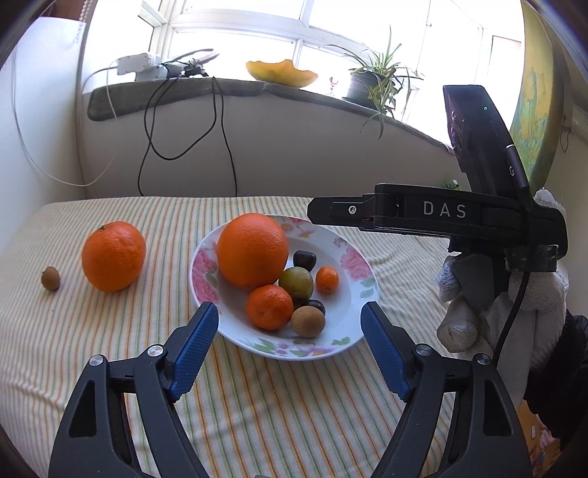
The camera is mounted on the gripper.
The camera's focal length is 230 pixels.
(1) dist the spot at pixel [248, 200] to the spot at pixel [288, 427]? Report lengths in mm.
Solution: 307 millimeters
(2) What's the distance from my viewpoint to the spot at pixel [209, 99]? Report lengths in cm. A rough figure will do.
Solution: 38 centimeters
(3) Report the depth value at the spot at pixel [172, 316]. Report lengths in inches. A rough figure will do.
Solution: 7 inches
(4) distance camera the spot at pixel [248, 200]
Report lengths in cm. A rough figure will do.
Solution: 35 centimeters
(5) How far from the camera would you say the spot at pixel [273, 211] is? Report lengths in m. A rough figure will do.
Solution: 0.34 meters
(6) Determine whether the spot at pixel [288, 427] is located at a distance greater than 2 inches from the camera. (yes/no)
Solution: yes
